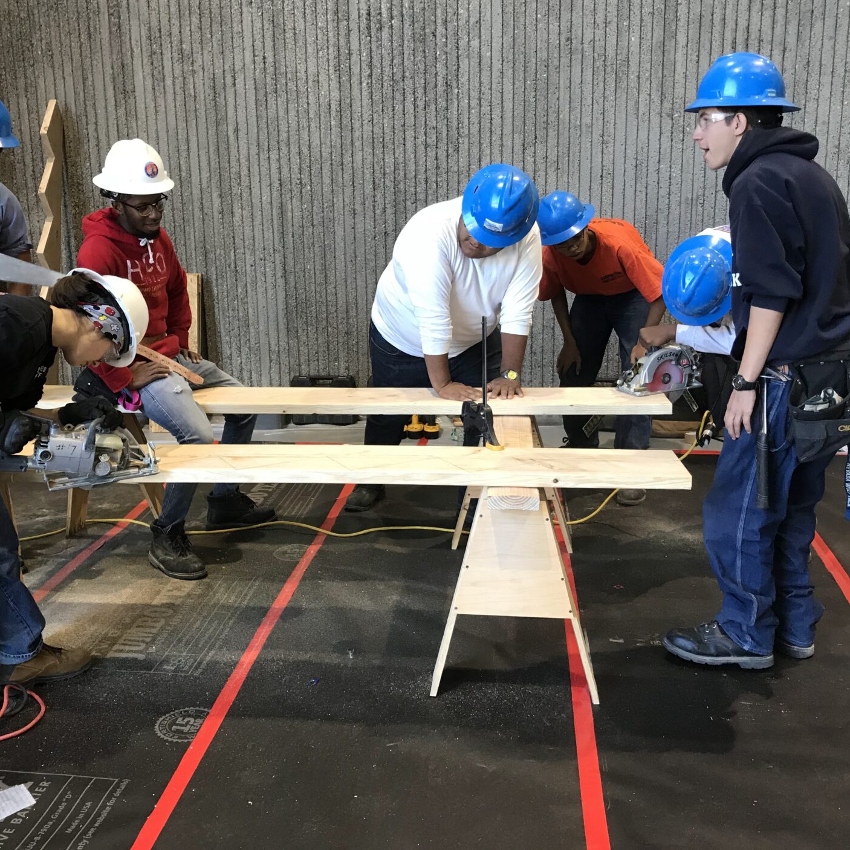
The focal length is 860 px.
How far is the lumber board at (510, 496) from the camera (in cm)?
285.5
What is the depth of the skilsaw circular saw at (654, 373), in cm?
375.0
